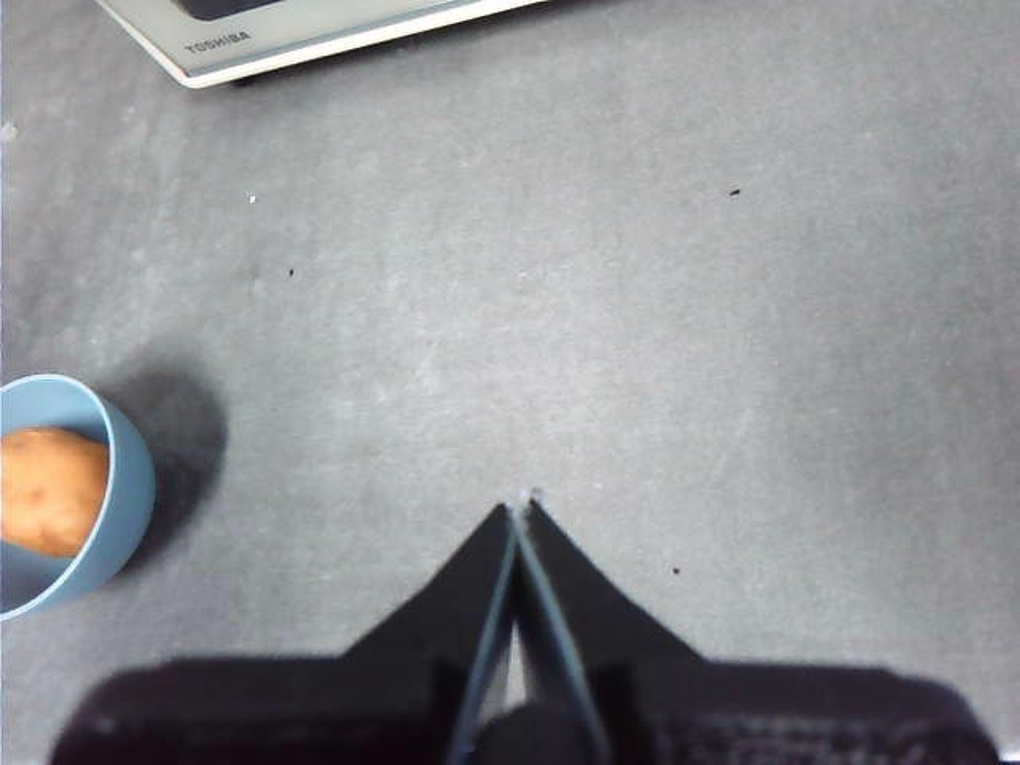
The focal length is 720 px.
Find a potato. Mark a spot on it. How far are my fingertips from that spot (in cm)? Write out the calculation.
Where the fingertips would meet: pixel (522, 518), depth ≈ 13.4 cm
Potato: pixel (54, 469), depth ≈ 34.0 cm
Ahead = object depth − fingertip depth = 34.0 − 13.4 = 20.6 cm
Right of the fingertips ≈ -22.0 cm
Down from the fingertips ≈ 1.6 cm
Total distance = √(ahead² + right² + down²) = √(20.6² + (-22.0)² + 1.6²) = 30.2 cm
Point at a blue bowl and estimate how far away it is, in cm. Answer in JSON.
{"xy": [40, 399], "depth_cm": 37.0}
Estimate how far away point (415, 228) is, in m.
0.400
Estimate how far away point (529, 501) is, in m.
0.331
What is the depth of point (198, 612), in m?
0.357
